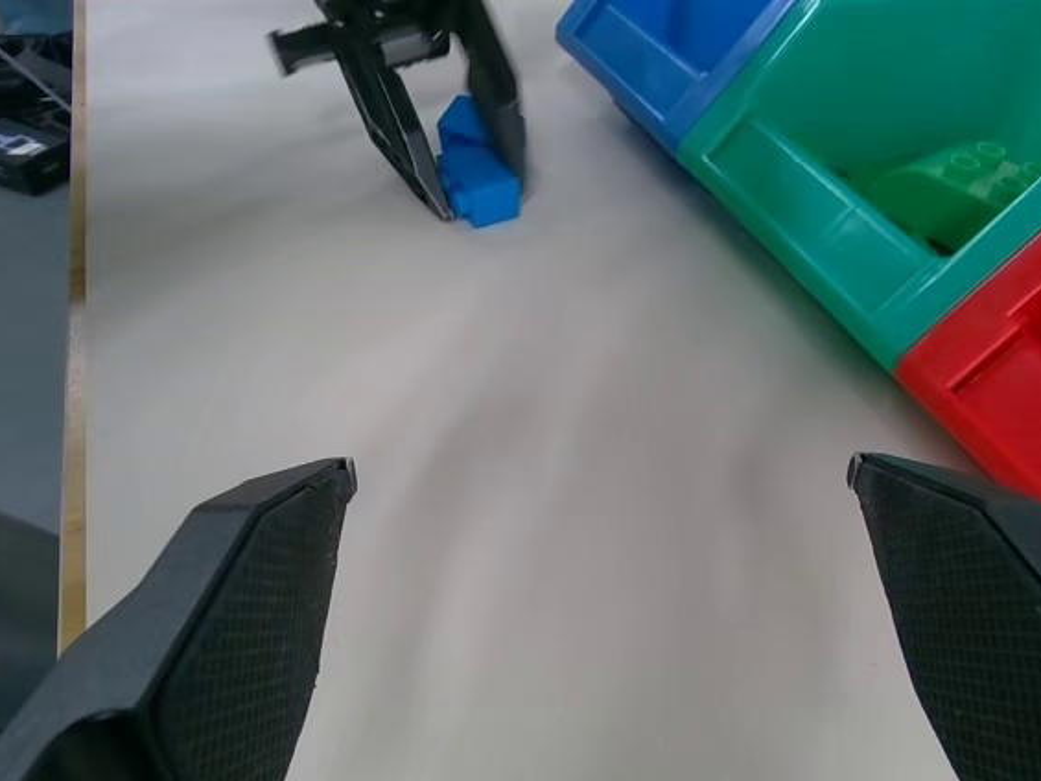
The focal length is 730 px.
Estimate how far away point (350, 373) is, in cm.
21.3
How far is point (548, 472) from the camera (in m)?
0.192
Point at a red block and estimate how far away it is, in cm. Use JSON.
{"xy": [1010, 369], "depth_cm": 17.0}
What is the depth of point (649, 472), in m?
0.193
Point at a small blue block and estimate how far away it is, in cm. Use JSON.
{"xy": [481, 188], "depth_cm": 25.8}
